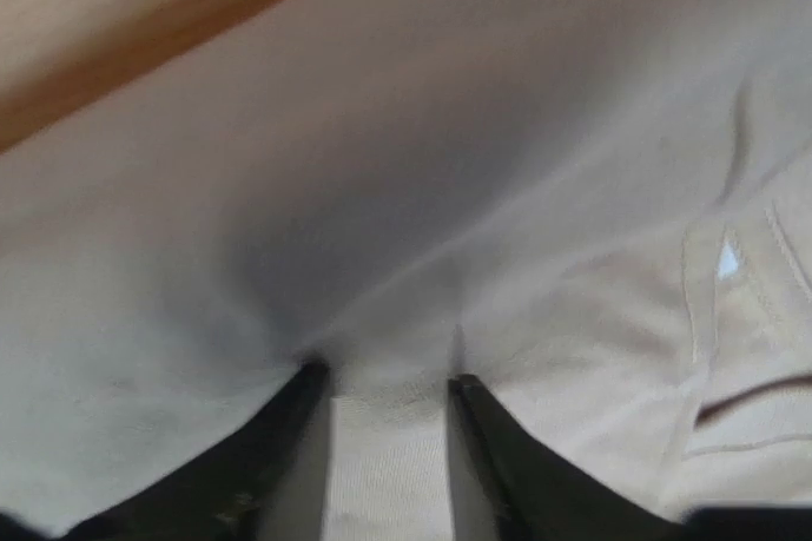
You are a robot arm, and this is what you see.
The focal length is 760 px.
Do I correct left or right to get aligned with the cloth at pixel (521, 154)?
The cloth? right.
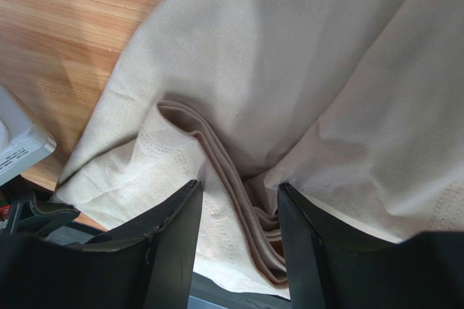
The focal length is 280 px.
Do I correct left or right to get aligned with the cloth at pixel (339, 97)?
The cloth? right.
